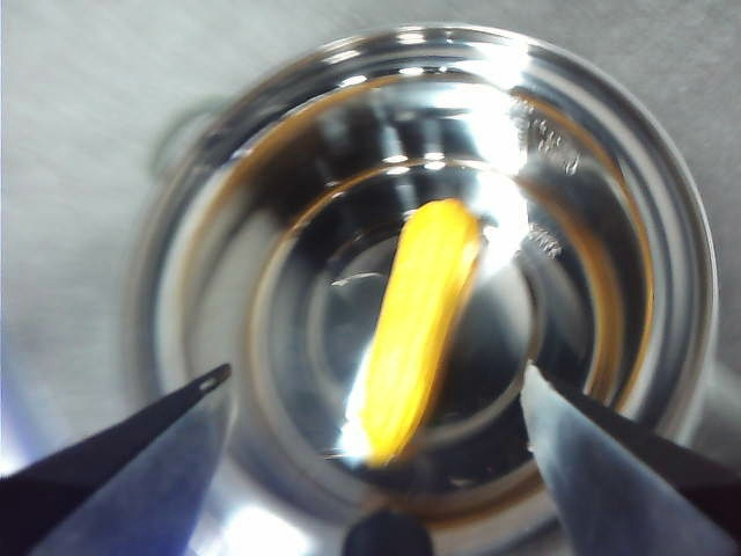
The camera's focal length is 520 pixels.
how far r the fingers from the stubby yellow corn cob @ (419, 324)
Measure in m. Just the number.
0.112

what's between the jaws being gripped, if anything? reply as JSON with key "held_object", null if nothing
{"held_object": null}

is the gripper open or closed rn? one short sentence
The gripper is open.

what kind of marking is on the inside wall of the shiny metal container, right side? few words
small stamped or etched markings

